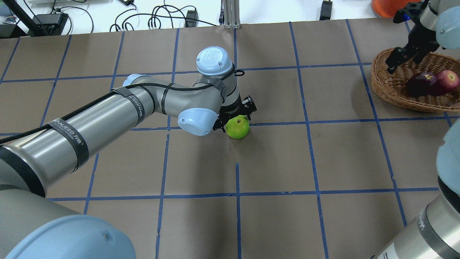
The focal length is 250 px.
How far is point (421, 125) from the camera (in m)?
0.848
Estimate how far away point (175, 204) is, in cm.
78.1
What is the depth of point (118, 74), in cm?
100.0
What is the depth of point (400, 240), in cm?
37.4
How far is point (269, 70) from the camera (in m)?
0.979
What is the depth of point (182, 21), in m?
1.195
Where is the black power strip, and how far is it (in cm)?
(191, 14), 119.6 cm
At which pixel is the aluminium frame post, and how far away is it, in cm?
(231, 11), 98.6 cm
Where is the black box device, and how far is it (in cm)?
(43, 25), 122.6 cm
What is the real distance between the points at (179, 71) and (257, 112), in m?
0.353
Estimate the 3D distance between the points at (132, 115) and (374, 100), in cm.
82.3
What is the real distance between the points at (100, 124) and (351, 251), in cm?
72.1
